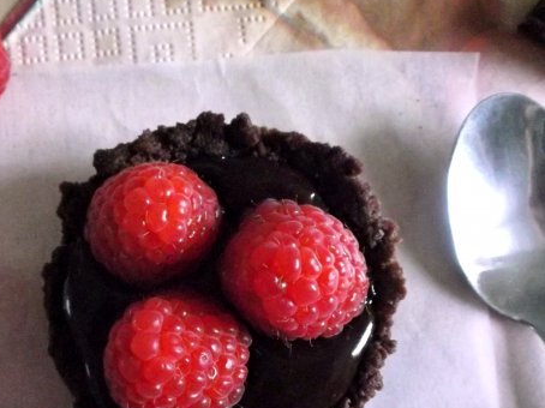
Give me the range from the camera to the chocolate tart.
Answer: That's 20.4 cm.
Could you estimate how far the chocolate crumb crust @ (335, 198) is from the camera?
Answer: That's 21.4 cm.
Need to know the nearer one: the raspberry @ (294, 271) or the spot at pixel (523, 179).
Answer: The raspberry @ (294, 271) is nearer.
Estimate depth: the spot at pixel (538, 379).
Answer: Depth: 22.8 cm.
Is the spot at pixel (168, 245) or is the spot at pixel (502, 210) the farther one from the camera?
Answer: That would be the spot at pixel (502, 210).
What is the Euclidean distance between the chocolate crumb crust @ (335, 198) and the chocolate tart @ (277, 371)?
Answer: Just about 3.1 cm.
